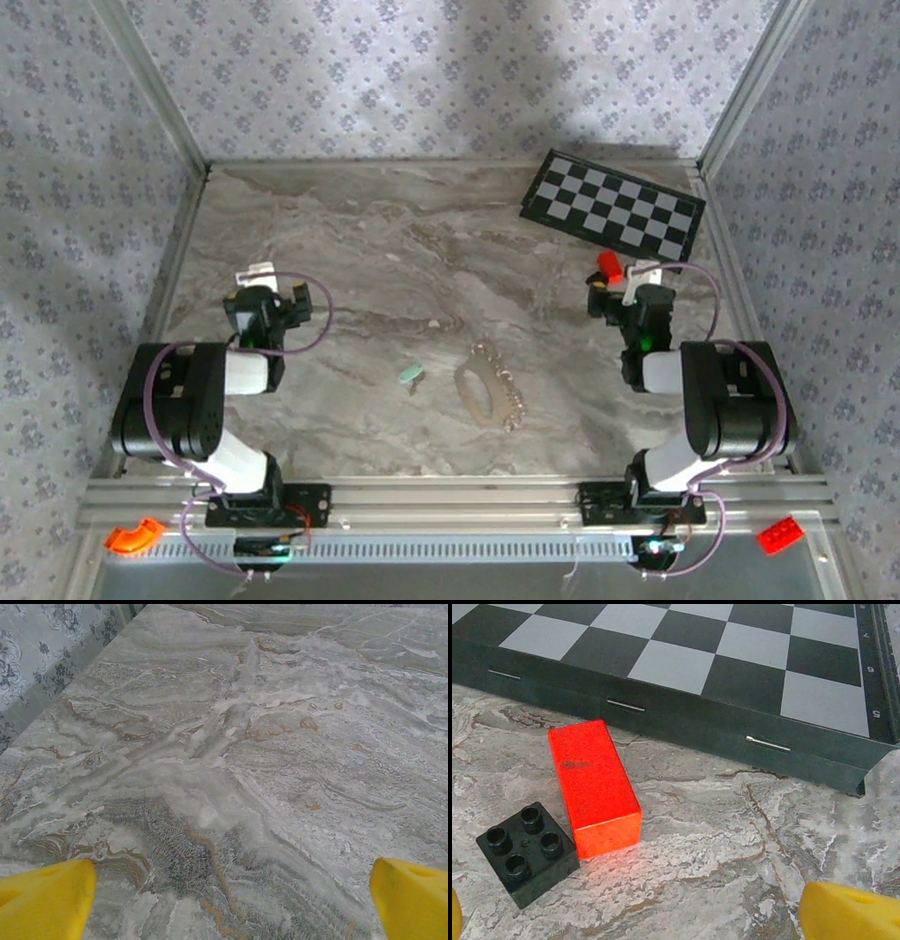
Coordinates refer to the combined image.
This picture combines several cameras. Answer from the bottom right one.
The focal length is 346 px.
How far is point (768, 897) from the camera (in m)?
0.152
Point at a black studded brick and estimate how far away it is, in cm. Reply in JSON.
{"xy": [530, 852], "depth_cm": 14.5}
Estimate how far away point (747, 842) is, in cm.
16.9
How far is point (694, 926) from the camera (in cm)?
14.4
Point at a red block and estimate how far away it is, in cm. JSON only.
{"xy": [592, 785], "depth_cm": 15.2}
